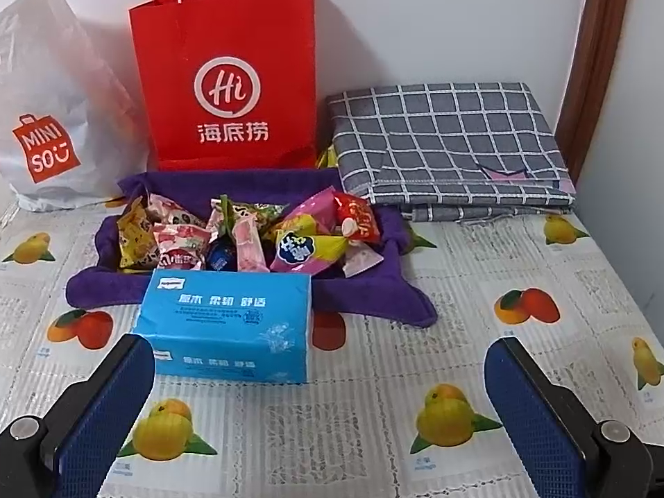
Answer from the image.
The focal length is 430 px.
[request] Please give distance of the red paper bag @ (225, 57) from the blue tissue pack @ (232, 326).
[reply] 32.0 cm
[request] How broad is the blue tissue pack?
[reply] 9.9 cm
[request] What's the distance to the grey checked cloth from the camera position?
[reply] 57.5 cm
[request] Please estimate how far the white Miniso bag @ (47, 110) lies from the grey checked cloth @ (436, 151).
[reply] 52.6 cm
